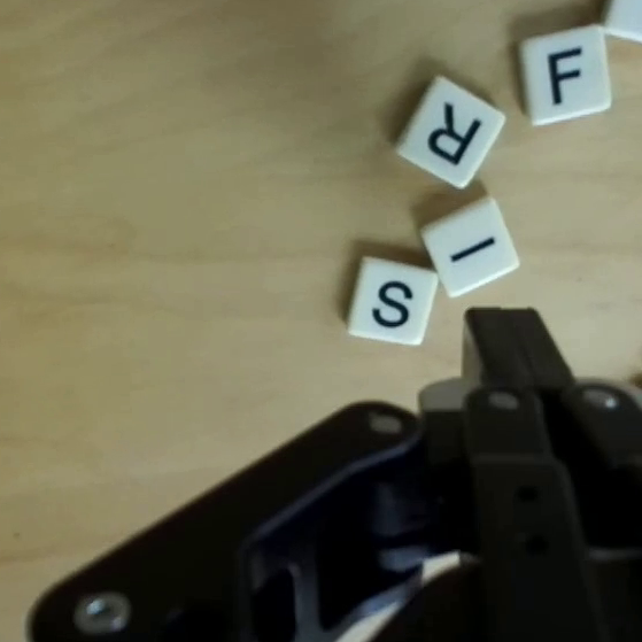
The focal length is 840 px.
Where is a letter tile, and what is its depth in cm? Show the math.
Location: (566, 74)
Opposite edges: (557, 31), (574, 117)
Span in pixels = √((574 - 557)² + (117 - 31)²) = 88 px
Real span ≈ 1.9 cm
Depth = focal length · real span / span in pixels = 840 · 1.9 / 88 = 18.1 cm
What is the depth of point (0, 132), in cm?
17.7
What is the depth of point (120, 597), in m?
0.087
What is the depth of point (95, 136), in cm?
18.0
